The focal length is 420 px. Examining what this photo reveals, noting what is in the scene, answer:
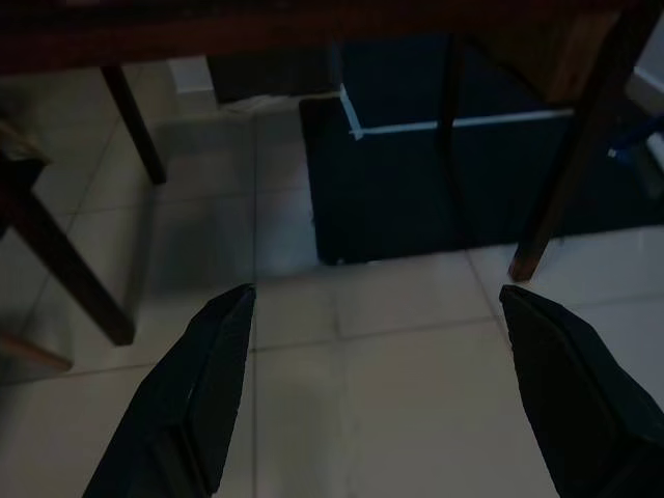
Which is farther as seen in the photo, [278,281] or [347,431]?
[278,281]

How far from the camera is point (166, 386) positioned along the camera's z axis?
7.3cm

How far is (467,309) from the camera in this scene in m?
0.931

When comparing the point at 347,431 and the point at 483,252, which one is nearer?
the point at 347,431

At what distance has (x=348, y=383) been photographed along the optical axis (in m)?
0.837

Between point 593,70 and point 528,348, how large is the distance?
0.717m

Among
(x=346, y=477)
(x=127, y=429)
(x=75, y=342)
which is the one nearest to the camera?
(x=127, y=429)

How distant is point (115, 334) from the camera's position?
0.888m

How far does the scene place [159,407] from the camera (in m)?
0.069

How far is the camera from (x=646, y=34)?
57.6 centimetres

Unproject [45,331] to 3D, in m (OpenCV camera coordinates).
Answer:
(-0.651, 0.196, 0.953)

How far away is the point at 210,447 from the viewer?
0.076m

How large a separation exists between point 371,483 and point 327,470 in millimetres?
79

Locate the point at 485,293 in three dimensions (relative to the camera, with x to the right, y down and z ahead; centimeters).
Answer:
(34.5, 11.0, 95.7)

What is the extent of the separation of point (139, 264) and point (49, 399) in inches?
13.95

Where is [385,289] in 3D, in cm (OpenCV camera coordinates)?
(12.1, 10.5, 97.7)

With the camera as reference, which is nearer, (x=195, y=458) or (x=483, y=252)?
(x=195, y=458)

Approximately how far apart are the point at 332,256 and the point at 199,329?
96.3cm

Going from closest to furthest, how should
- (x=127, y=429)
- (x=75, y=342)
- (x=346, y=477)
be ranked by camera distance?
(x=127, y=429)
(x=346, y=477)
(x=75, y=342)

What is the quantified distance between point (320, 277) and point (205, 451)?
3.074 feet

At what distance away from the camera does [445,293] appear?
962 millimetres

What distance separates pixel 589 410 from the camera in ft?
0.239

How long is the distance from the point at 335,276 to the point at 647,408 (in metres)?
0.942
